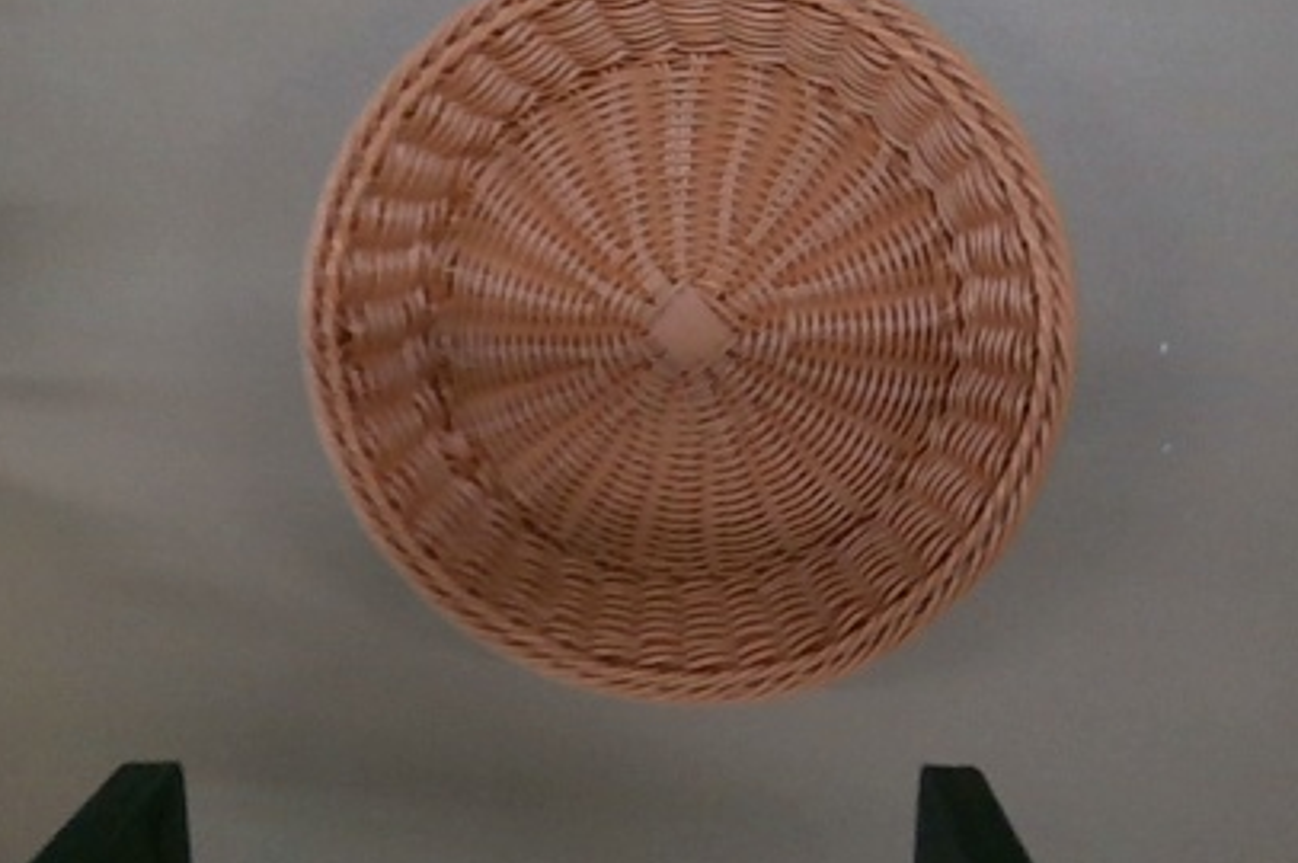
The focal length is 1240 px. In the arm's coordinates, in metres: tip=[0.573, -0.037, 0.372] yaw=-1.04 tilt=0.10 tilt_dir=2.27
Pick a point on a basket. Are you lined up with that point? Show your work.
Basket: at (692, 314)
Where the gripper would land: (704, 357)
Error right in the picture ~ -0.005 m
Error up in the picture ~ 0.018 m
Picture right, in the arm's axes = (cos(yaw), sin(yaw)) = (cos(-1.04), sin(-1.04)) = (0.506, -0.862)
Picture up, in the arm's axes = (-sin(yaw), cos(yaw)) = (0.862, 0.506)
Move = error right * picture right + error up * picture up = -0.005 * (0.506, -0.862) + 0.018 * (0.862, 0.506) = (0.013, 0.013) m
Goal = tip + move = (0.573, -0.037) + (0.013, 0.013) = (0.586, -0.024) m
Length of the move = sqrt(0.013**2 + 0.013**2) = 0.018 m
Lined up (within 0.02 m)? 0.018 < 0.02, so yes
